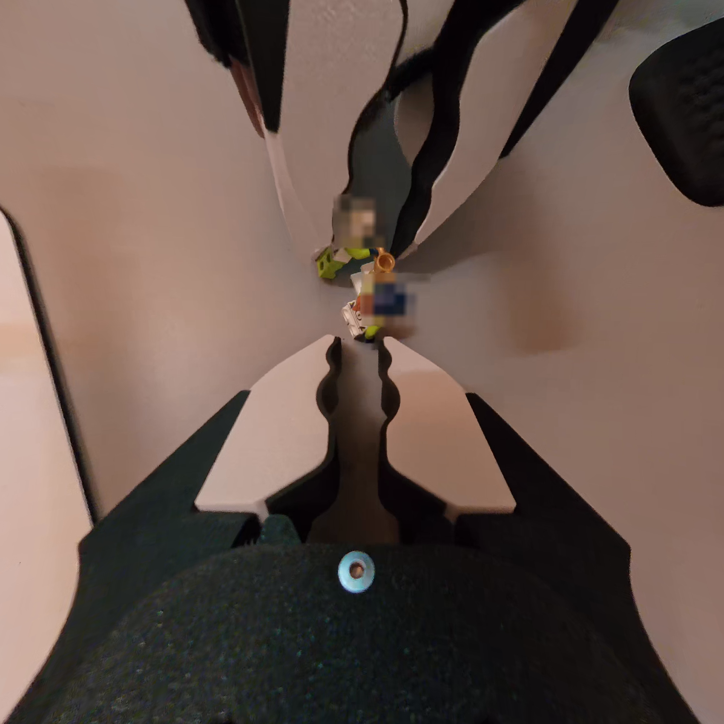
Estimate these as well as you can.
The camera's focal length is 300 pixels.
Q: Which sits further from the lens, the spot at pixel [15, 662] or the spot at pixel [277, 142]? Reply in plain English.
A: The spot at pixel [15, 662], I'd say.
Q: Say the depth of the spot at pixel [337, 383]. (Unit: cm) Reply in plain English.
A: 15.2 cm from the camera.
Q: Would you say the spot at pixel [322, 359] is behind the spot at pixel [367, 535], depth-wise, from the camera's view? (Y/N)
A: N.
